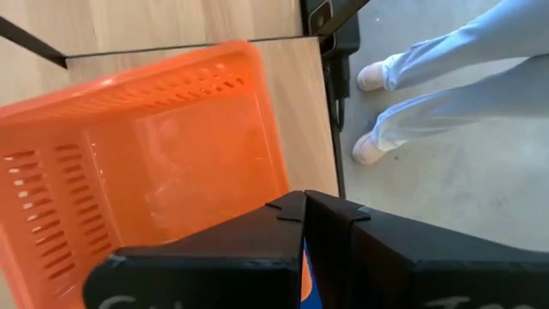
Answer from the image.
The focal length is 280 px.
**Question:** Which is further into the scene, the surface at (395, 33) or the surface at (153, 195)?
**Answer:** the surface at (395, 33)

**Question:** What depth would a depth sensor at the camera report for the surface at (525, 87)? [centimeters]
**Answer:** 61.2 cm

**Question:** Is the orange basket @ (147, 163) nearer the camera than the surface at (194, 38) is?
**Answer:** yes

**Question:** Kindly provide the distance between the surface at (395, 33) and the orange basket @ (147, 163). [centimeters]
**Answer:** 128.5 cm

